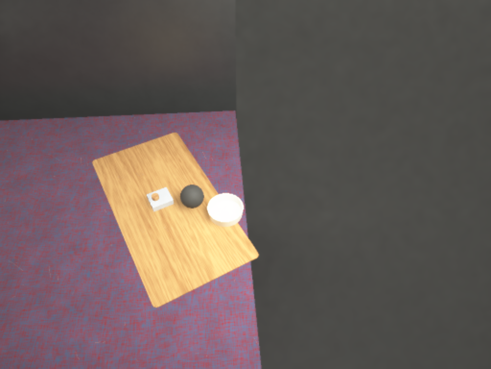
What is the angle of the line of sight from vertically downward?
41 deg
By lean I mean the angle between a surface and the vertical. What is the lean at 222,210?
90 deg
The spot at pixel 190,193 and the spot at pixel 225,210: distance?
11.3cm
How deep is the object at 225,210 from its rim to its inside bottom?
2.4cm
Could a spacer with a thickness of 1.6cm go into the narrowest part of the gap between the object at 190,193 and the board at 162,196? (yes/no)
yes
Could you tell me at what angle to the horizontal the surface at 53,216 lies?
0 deg
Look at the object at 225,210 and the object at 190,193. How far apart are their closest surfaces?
1.8cm
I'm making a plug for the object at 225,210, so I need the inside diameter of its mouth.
9.3cm
